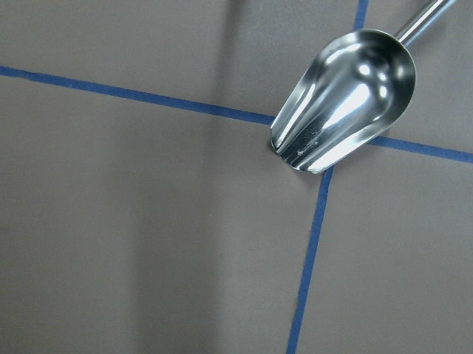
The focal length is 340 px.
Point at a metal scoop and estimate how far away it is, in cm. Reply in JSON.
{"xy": [355, 90], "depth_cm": 33.5}
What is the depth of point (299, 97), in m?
0.338
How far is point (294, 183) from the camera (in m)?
0.364
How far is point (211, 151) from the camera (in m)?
0.366
